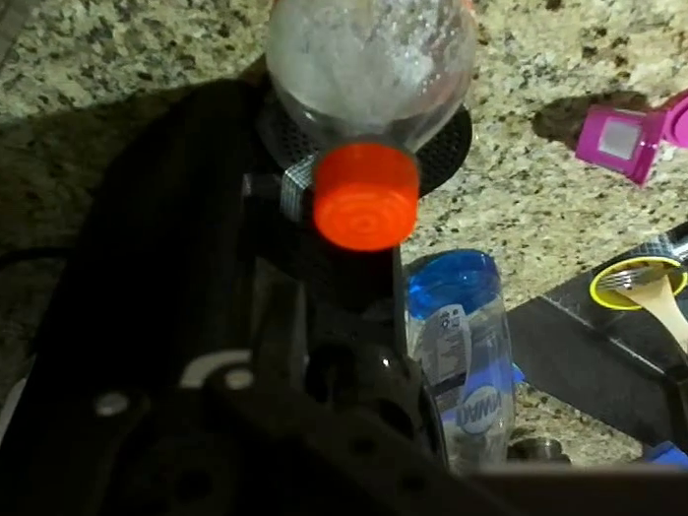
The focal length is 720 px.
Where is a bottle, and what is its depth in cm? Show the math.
Location: (374, 26)
Opposite edges: (268, 66), (471, 66)
Apparent size = 471 - 268 = 203 px
Real size: about 6.8 cm
Distance from the camera = focal length * real size / apparent size = 720 * 6.8 / 203 = 24.1 cm
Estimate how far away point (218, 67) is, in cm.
44.4
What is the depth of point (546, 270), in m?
0.613
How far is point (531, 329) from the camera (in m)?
0.882
